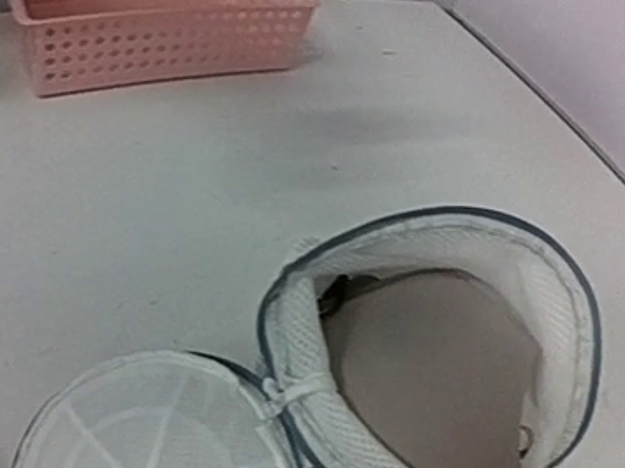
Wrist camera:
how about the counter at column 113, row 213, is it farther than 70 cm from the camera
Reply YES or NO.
NO
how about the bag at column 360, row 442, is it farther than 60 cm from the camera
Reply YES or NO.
NO
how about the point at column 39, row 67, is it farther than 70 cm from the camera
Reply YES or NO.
NO
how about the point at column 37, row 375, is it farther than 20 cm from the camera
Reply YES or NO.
YES
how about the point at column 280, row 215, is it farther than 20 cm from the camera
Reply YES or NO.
YES
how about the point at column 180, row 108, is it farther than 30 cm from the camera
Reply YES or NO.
YES
